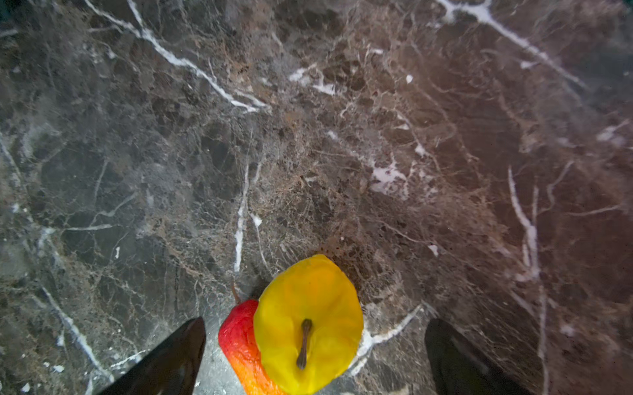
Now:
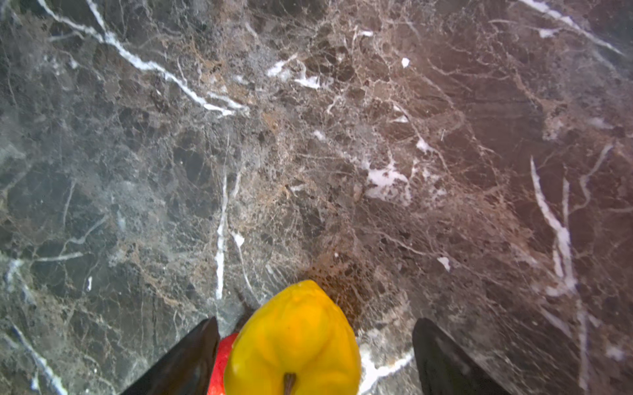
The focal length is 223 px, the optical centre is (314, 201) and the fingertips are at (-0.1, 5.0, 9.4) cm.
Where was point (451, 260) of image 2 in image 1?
[439, 247]
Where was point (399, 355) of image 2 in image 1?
[391, 326]
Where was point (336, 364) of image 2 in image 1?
[347, 312]
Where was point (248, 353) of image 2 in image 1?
[276, 300]
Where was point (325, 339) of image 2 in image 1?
[338, 293]
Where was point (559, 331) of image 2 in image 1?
[524, 310]
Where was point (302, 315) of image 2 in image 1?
[319, 275]
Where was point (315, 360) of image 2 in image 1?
[329, 310]
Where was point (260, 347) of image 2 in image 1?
[286, 296]
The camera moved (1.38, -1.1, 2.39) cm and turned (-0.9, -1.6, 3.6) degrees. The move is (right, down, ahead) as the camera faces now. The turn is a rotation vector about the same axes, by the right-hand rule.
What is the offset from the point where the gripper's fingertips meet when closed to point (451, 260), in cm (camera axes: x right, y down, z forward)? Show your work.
Same point in image 1: (439, 247)
Lens distortion: small
With the camera's turn undone = (439, 247) rotated by (0.9, 1.6, -3.6) degrees = (450, 236)
Shift in y = 236 − 260 = -24 px
Pixels from centre = 236 − 201 = 35 px
Depth = (focal length × move down − pixels from centre × move ahead) ÷ shift = (223 × (-1.1) − 35 × 2.39) ÷ (-24) = (-245.3 − 83.65) ÷ (-24) = -328.95 ÷ (-24) = 13.7 cm
Right of the camera ≈ 8.5 cm
Down from the camera ≈ 3.4 cm
From the fingertips = (right, down, depth) − fingertips = (8.5, 3.4, 13.7) − (-0.1, 5.0, 9.4) = (8.6, -1.6, 4.3) cm
Is that point where the fingertips would close? no
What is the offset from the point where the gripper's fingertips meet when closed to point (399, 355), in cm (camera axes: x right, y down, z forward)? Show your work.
Same point in image 1: (391, 326)
Lens distortion: small
With the camera's turn undone = (391, 326) rotated by (0.9, 1.6, -3.6) degrees = (405, 317)
Shift in y = 317 − 355 = -38 px
Pixels from centre = 317 − 201 = 116 px
Depth = (focal length × move down − pixels from centre × move ahead) ÷ shift = (223 × (-1.1) − 116 × 2.39) ÷ (-38) = (-245.3 − 277.24) ÷ (-38) = -522.54 ÷ (-38) = 13.8 cm
Right of the camera ≈ 5.2 cm
Down from the camera ≈ 9.0 cm
From the fingertips = (right, down, depth) − fingertips = (5.2, 9.0, 13.8) − (-0.1, 5.0, 9.4) = (5.3, 4.0, 4.4) cm
Is that point where the fingertips would close? no
